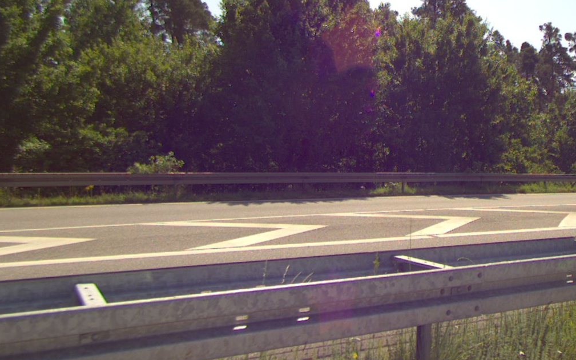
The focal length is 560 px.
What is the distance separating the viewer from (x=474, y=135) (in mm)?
26167

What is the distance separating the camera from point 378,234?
9.47m

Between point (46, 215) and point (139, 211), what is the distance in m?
1.70

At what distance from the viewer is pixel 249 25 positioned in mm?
21135

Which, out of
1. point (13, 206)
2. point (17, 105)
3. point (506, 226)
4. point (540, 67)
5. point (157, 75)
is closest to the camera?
point (506, 226)

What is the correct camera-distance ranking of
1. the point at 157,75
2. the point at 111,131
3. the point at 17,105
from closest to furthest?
1. the point at 17,105
2. the point at 111,131
3. the point at 157,75

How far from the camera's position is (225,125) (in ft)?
73.3

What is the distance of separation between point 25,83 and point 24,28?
2080 mm

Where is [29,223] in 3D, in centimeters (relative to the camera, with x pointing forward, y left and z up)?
(1055, 444, -70)

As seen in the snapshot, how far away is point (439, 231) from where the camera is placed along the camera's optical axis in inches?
384

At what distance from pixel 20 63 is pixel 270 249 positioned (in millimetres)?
13059

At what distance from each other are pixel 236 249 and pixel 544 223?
21.2 ft

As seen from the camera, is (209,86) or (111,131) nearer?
(111,131)

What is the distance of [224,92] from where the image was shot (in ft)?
68.6

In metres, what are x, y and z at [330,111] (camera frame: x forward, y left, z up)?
(23.94, -1.84, 2.81)

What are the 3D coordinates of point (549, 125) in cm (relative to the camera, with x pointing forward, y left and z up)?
(5411, -2659, 531)

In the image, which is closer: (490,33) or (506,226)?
(506,226)

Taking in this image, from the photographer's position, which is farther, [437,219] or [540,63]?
[540,63]

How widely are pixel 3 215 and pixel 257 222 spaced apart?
192 inches

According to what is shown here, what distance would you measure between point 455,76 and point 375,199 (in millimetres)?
10715

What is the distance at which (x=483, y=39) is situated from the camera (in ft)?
78.7

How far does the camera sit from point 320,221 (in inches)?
430

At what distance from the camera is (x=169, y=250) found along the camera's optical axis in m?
8.05
